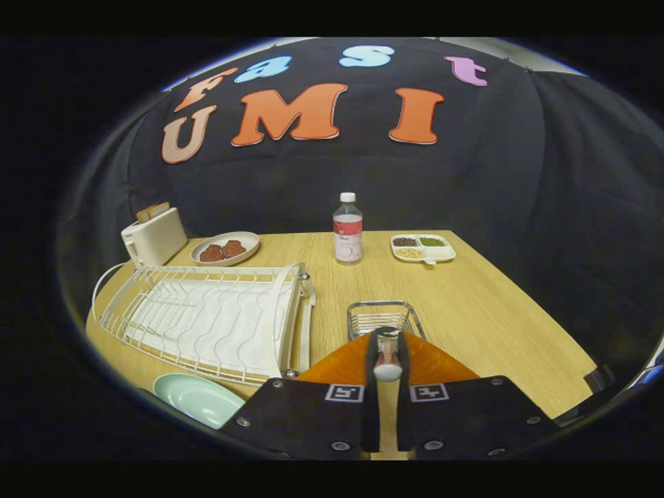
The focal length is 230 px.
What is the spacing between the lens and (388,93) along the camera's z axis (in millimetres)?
507

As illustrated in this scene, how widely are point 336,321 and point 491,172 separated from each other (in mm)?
709

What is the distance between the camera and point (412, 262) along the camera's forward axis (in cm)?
48.3

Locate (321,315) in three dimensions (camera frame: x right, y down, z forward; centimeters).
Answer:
(-1.9, 11.9, 34.2)

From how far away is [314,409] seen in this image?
2.24 inches

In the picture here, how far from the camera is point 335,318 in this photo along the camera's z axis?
334mm

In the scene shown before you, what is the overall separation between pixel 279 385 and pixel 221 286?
1.330 ft

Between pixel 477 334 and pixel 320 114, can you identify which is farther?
pixel 320 114

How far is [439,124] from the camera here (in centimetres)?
53.9

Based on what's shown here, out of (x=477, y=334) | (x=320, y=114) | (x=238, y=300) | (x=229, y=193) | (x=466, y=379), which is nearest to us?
(x=466, y=379)

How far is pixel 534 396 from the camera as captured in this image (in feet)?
0.42

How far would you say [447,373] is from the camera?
0.07m

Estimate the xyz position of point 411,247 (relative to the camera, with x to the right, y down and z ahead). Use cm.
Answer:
(19.4, -0.4, 53.0)

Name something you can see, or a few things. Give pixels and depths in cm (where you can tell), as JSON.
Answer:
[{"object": "white toaster", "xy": [153, 236]}, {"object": "pale green plate", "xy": [198, 398]}, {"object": "white dish rack", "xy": [209, 318], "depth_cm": 33.1}, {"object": "wooden table", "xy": [486, 311], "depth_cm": 30.2}, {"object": "spoon", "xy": [387, 364]}, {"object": "clear bottle", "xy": [348, 236]}]

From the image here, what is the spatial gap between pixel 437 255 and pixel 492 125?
1.840ft

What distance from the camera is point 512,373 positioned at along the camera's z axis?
176mm

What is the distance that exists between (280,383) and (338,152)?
0.67m

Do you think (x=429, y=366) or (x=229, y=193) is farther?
(x=229, y=193)
